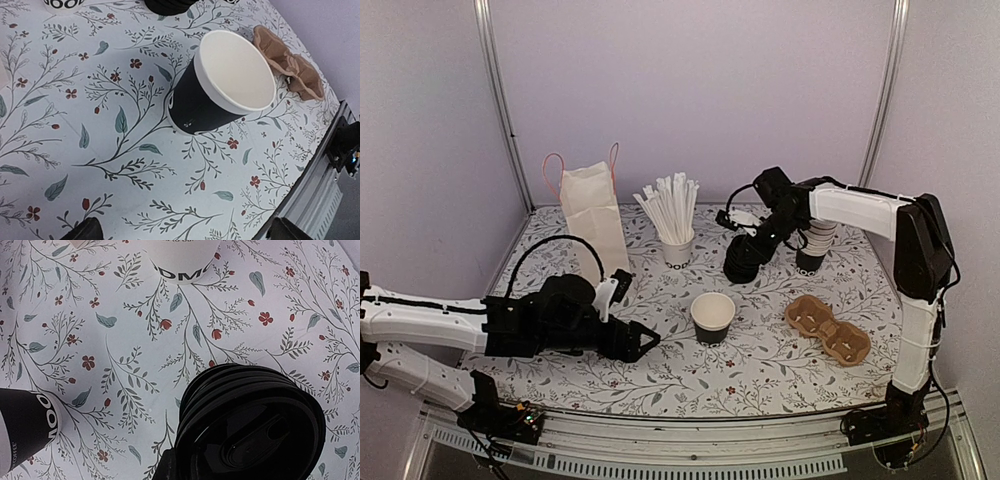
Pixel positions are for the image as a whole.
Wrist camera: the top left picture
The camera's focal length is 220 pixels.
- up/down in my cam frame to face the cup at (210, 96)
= up
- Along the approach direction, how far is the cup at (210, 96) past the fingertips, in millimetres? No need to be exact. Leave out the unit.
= 106
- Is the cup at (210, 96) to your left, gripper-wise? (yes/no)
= no
